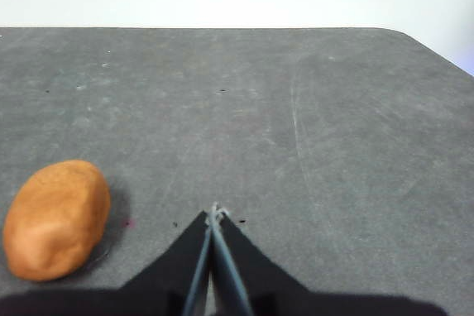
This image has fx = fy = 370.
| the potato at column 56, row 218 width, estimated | 6 centimeters. |
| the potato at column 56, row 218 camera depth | 23 centimeters. |
